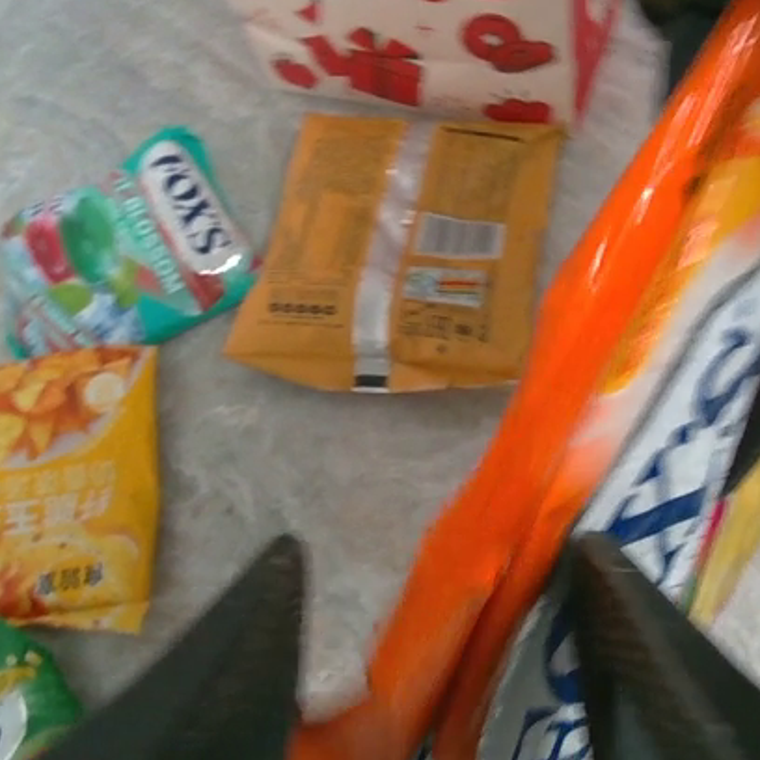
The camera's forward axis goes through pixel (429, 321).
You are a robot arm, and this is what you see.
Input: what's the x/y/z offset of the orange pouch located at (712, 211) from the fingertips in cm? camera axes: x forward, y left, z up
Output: 0.1, -3.6, 4.7
